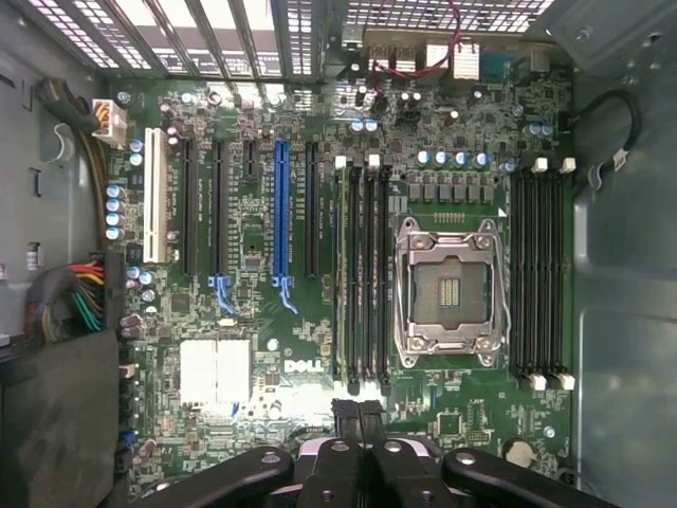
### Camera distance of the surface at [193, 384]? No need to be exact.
27 centimetres

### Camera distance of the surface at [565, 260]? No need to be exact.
30 centimetres

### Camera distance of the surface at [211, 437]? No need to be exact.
28 centimetres

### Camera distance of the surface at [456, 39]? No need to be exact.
26 centimetres

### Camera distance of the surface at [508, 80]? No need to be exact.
30 centimetres

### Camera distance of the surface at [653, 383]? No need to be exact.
23 centimetres

